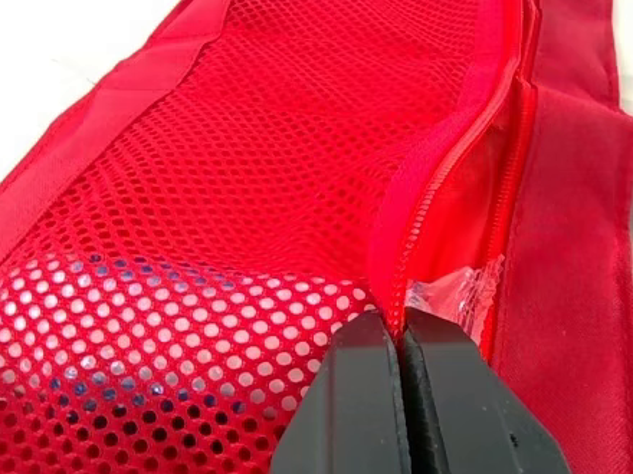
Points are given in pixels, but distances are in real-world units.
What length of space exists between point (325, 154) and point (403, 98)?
0.03 meters

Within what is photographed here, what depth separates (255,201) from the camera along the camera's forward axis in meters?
0.14

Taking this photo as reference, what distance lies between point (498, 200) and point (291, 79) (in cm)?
7.0

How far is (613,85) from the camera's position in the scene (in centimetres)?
20.0

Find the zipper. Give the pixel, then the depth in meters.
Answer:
[453,144], 0.128 meters

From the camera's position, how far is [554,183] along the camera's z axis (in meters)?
0.15

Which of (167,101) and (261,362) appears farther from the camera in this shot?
(167,101)

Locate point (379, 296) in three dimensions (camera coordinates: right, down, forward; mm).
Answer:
(11, 11, 101)

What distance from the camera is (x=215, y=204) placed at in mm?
135

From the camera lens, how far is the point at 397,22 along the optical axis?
0.19 meters

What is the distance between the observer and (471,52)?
180 mm

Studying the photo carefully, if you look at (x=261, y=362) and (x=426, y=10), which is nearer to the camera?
(x=261, y=362)

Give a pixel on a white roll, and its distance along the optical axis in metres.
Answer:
[150, 332], 0.101 metres

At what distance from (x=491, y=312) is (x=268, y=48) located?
0.11 metres

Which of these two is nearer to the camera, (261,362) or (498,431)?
(498,431)

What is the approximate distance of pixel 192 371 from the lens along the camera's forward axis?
0.10 metres

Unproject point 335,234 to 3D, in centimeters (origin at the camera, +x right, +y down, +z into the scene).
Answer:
(0.4, 0.0, 12.1)

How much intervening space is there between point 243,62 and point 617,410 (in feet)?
0.46

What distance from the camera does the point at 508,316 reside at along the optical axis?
13.1 cm

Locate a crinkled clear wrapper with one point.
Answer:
(459,286)
